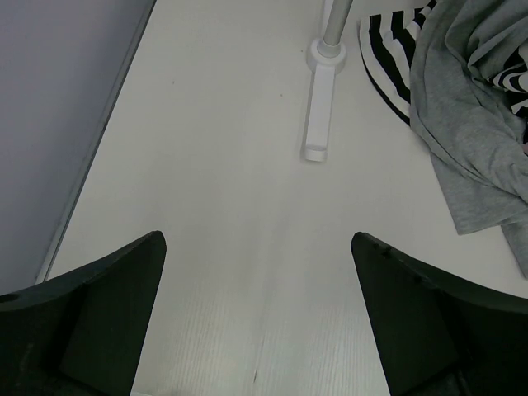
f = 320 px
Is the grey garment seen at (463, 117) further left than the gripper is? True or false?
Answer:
false
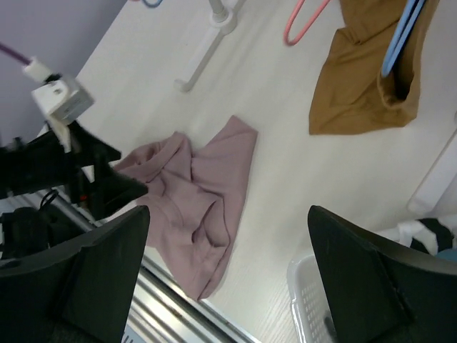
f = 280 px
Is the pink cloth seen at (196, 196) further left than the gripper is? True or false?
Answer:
true
